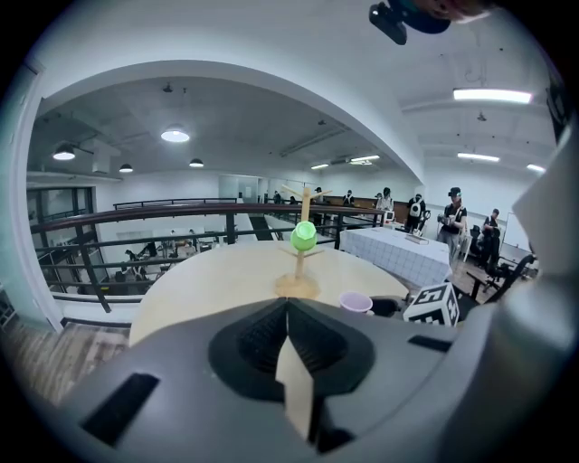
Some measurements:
How far is the surface at x=303, y=131 from where the picture was taken? Tell me briefly.
=> 13.0 ft.
How far is the surface at x=222, y=130 from where the picture was taken? Tell me briefly.
=> 12.2 ft.
How far is the surface at x=271, y=288 from where the picture was taken? Tell me briefly.
=> 1.5 ft.
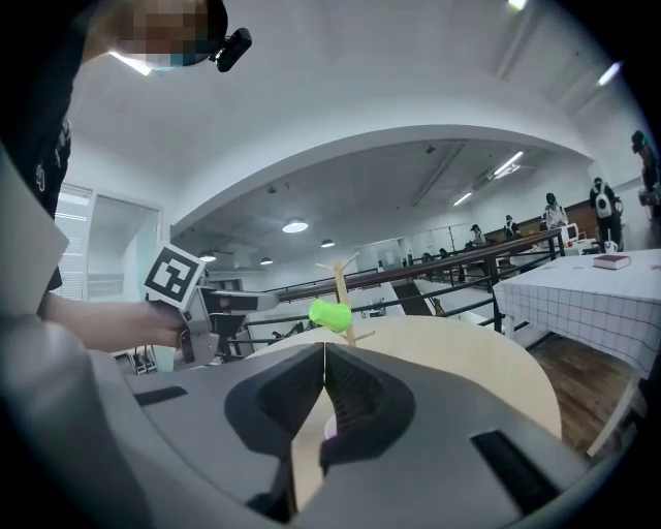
How far is the surface at x=205, y=142 from where the picture was taken? Tell me briefly.
=> 4.8 ft.
How far is the surface at x=277, y=149 from where the picture was taken? Tell me briefly.
=> 4.0 ft.
How far is the surface at x=450, y=163 from where the picture was taken? Tell me briefly.
=> 10.0 ft.
